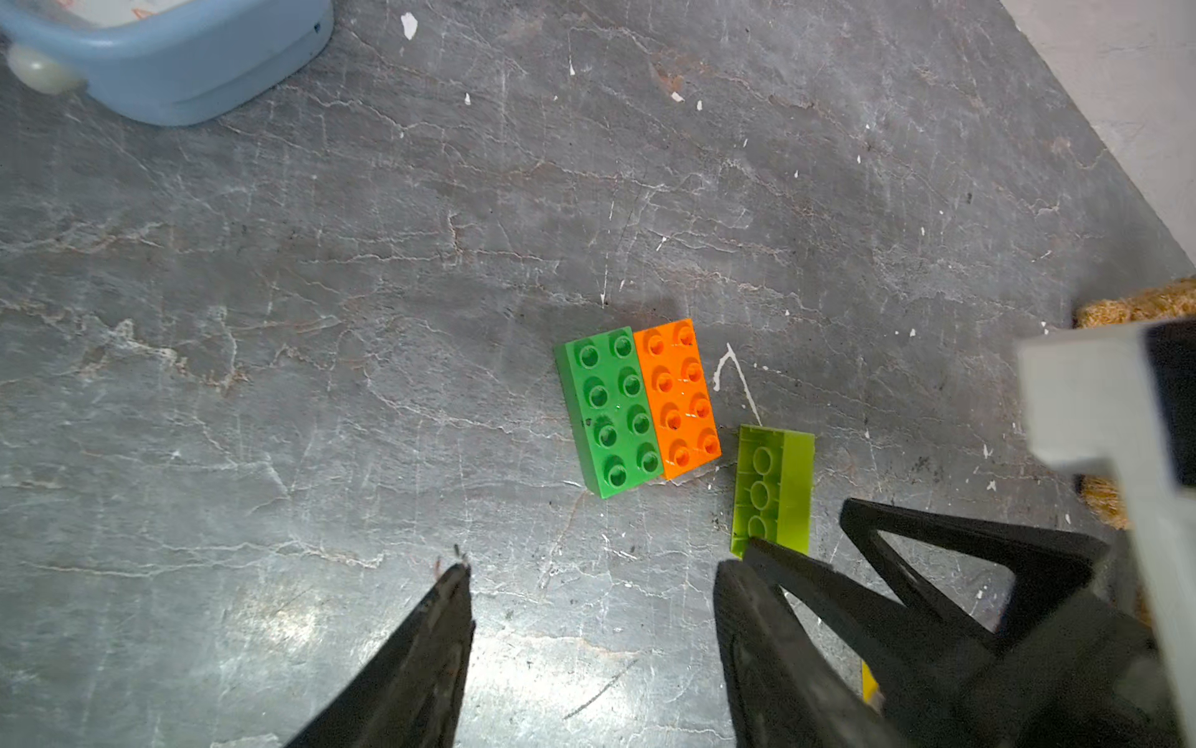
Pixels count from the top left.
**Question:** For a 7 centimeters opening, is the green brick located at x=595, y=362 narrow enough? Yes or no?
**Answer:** yes

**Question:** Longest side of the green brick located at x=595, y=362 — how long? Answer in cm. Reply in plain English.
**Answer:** My estimate is 6.1 centimeters.

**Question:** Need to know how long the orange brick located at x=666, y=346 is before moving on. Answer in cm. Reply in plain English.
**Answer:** I'd put the orange brick located at x=666, y=346 at 6.3 centimeters.

